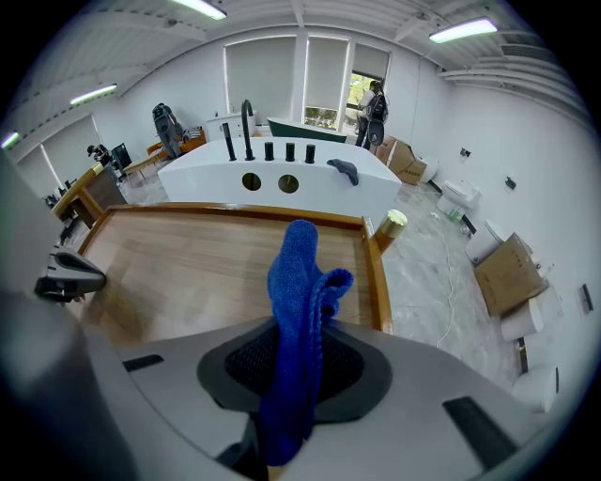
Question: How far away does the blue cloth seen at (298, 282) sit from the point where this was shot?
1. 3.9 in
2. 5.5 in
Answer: 1.

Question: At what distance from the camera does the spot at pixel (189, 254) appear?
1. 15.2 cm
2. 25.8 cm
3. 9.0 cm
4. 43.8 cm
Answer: 1.

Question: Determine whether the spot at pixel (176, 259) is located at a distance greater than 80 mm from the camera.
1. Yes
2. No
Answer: 1.

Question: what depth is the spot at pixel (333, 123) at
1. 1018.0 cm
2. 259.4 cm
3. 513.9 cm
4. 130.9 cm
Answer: 2.

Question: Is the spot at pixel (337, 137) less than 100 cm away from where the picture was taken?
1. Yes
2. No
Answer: 2.

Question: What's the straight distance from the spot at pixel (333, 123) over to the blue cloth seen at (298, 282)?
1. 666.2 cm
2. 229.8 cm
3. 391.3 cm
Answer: 3.

